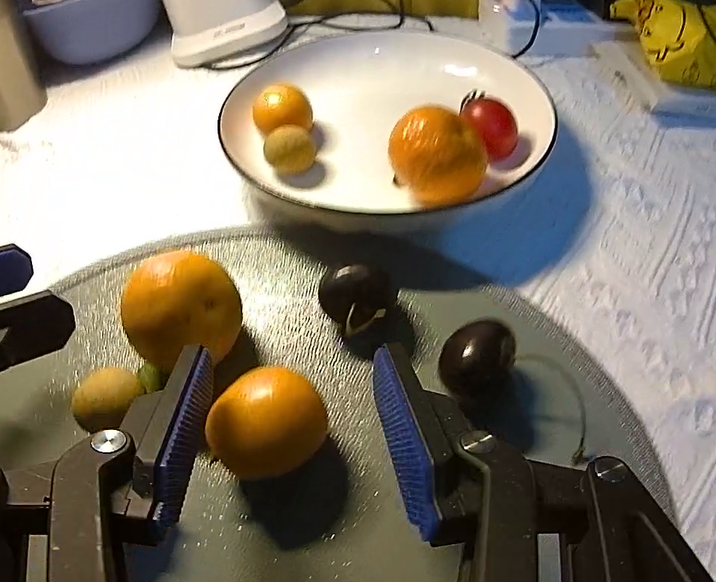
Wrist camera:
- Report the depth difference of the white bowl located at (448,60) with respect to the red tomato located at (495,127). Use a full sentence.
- In this image, the white bowl located at (448,60) is behind the red tomato located at (495,127) by roughly 5.9cm.
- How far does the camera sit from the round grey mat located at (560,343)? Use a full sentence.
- The distance from the camera to the round grey mat located at (560,343) is 16.3cm.
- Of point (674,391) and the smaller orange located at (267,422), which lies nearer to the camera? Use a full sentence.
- Comparing point (674,391) with the smaller orange located at (267,422), the nearer to the camera is the smaller orange located at (267,422).
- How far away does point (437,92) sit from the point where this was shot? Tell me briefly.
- The camera is separated from point (437,92) by 26.1cm.
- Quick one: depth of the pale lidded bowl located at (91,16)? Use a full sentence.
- The depth of the pale lidded bowl located at (91,16) is 28.4cm.
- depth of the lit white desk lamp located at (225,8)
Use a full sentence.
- The distance between the lens and the lit white desk lamp located at (225,8) is 32.6cm.
